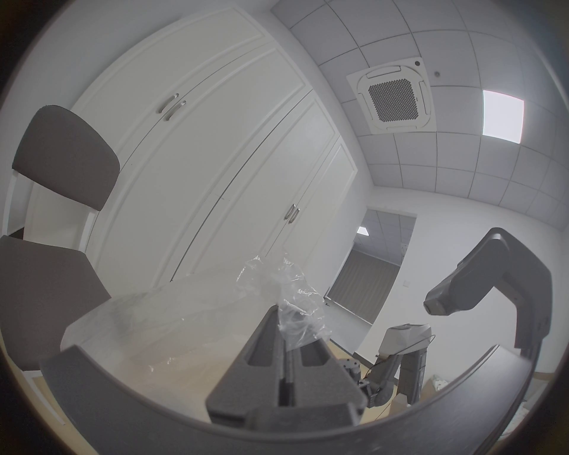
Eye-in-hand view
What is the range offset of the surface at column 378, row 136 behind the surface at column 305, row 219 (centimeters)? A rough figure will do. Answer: 84 centimetres
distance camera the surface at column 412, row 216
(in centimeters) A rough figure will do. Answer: 211 centimetres
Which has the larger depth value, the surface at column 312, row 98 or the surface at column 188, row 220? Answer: The surface at column 312, row 98
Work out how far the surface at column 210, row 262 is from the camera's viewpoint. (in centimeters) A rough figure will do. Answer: 68 centimetres
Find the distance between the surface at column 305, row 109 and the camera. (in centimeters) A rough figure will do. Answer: 78 centimetres
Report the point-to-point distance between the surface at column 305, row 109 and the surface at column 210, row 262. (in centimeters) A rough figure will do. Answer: 100 centimetres
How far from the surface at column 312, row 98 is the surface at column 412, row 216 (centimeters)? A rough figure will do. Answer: 246 centimetres
